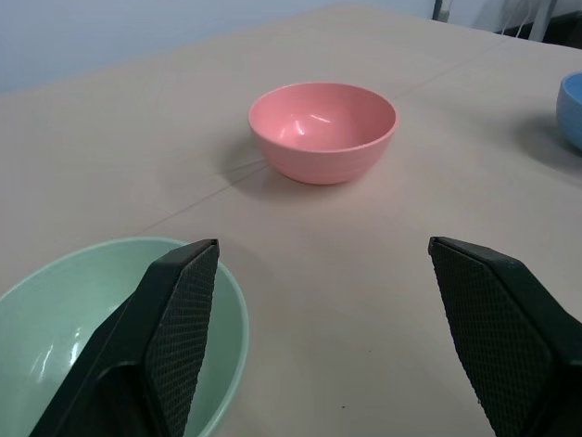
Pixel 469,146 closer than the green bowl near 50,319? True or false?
false
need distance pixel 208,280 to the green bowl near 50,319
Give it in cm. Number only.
18.0
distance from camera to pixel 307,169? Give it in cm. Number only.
30.9
